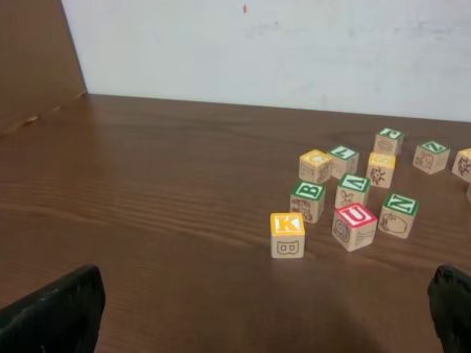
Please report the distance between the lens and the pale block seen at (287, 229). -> ~12.1 inches
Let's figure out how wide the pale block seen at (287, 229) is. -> ~1.1 inches
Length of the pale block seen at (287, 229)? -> ~1.6 inches
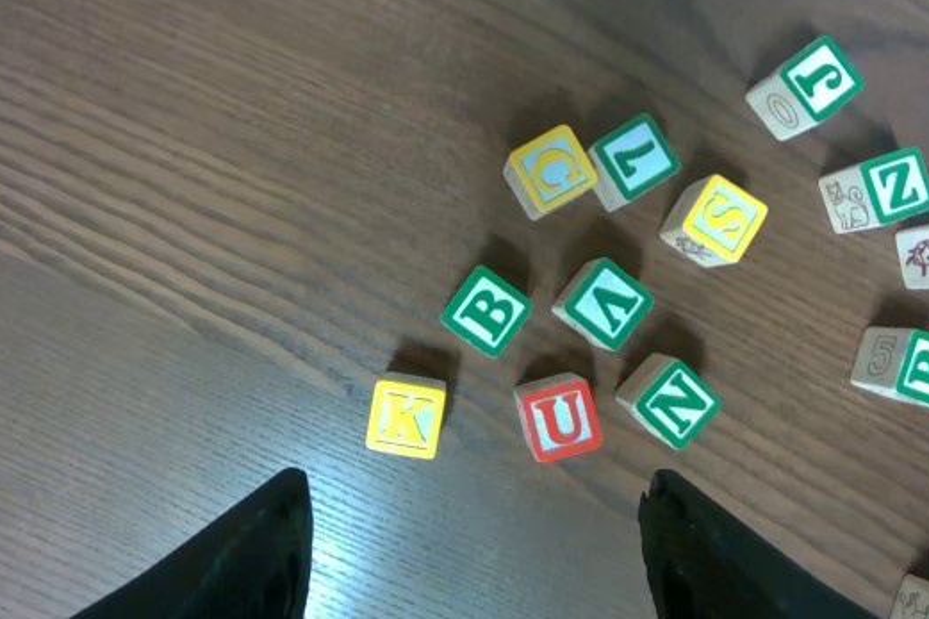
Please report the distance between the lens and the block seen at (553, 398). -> ~9.8 inches
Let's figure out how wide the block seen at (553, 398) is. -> ~1.2 inches
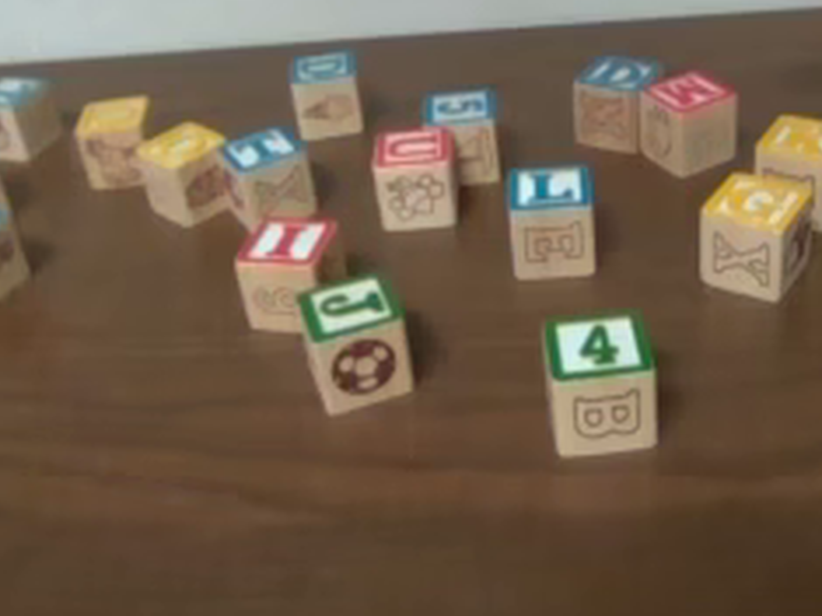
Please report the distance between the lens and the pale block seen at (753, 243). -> ~15.2 inches
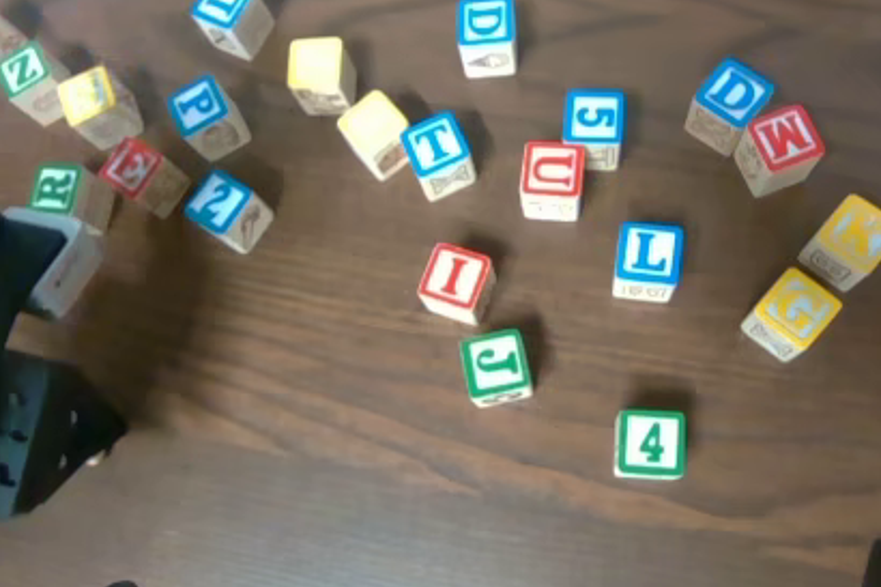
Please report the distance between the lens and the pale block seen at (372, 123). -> ~14.7 inches
